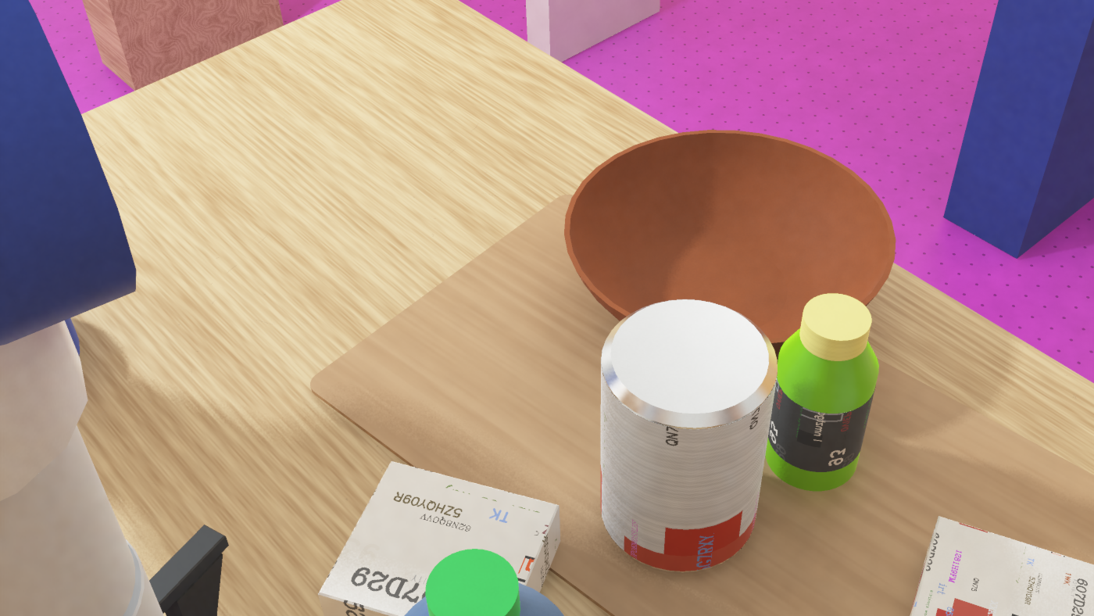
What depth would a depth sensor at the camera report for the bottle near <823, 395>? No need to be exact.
I'd estimate 56 cm.
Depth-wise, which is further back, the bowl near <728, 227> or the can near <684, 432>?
I think the bowl.
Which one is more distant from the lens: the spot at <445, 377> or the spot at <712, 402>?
The spot at <445, 377>, I'd say.
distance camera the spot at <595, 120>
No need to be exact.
83 cm, roughly.
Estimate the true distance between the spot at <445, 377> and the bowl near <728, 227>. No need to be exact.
I get 20 cm.
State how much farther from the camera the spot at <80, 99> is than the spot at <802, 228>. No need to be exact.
Something like 180 cm.
